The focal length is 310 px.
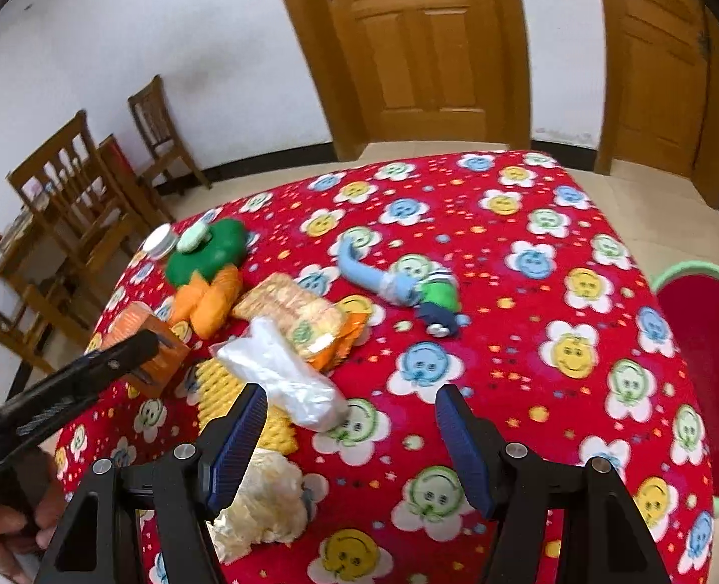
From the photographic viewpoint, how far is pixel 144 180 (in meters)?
1.37

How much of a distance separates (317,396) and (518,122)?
4.761 feet

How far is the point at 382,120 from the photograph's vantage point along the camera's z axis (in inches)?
59.09

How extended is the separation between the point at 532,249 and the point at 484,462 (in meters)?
0.18

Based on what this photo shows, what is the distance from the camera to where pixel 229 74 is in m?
1.24

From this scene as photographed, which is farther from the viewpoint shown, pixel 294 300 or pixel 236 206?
pixel 236 206

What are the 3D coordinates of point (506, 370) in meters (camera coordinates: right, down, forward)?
(0.080, 0.042, 0.150)

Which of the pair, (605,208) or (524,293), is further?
(605,208)

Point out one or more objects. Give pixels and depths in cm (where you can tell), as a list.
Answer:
- crumpled white wrapper [260,504]: 10.1 cm
- yellow wrapper [218,388]: 16.9 cm
- orange wrapper [210,298]: 20.1 cm
- clear plastic bag [283,373]
- cracker packet [293,311]: 18.7 cm

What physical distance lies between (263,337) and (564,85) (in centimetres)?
146.4

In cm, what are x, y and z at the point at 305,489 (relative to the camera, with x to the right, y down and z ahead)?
(-2.7, 10.0, 13.2)

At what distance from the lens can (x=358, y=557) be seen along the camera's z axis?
10.5 cm

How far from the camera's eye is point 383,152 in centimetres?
154.6

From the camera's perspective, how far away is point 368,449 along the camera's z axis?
5.57 inches

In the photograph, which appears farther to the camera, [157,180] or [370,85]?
[157,180]

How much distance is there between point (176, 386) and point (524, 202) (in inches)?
12.65

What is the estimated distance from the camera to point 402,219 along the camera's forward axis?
0.825 feet

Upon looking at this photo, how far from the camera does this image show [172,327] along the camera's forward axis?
0.795ft
